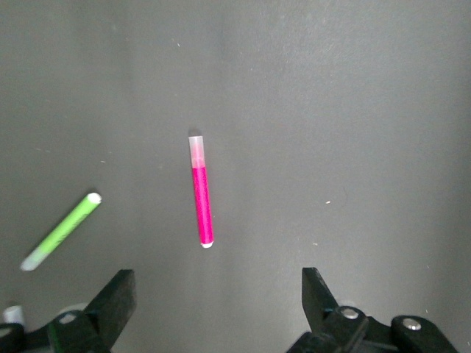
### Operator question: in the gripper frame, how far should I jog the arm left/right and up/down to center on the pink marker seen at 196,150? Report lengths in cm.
left 3.7, up 8.1

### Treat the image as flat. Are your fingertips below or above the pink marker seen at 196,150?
below

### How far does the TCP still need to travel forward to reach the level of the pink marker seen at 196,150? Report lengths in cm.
16.9

